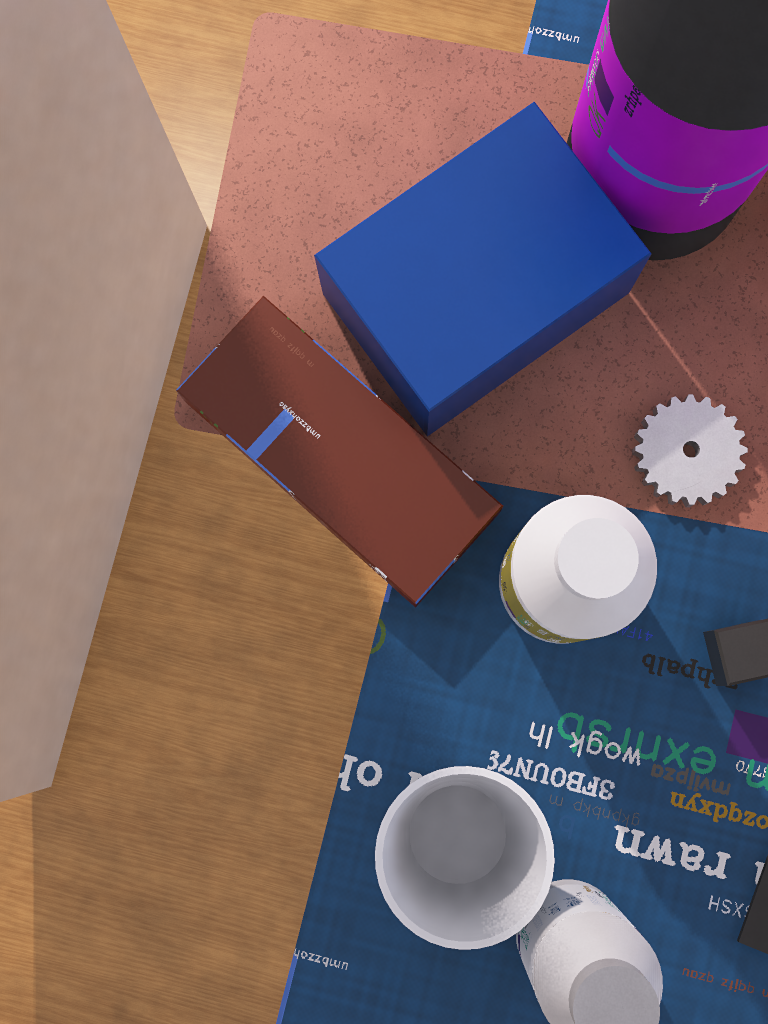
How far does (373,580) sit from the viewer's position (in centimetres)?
136.6

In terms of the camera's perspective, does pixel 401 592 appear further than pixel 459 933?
Yes

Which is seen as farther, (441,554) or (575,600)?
(441,554)

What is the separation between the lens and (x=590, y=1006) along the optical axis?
1.544 feet

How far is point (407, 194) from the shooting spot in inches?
23.18

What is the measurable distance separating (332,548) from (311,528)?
0.029 metres

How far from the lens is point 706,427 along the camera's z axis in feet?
2.056

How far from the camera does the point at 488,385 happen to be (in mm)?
619

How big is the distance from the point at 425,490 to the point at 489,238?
113mm

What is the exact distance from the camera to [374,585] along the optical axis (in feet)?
4.479

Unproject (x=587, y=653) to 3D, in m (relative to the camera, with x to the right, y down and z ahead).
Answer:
(0.093, 0.065, 0.626)

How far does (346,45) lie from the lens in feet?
2.174

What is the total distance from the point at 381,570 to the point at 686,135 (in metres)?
0.224

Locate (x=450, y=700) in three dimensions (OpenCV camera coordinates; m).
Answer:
(0.030, 0.086, 0.624)

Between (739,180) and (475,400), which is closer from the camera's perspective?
(739,180)

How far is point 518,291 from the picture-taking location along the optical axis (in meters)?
0.583

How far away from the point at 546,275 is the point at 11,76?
1.324ft
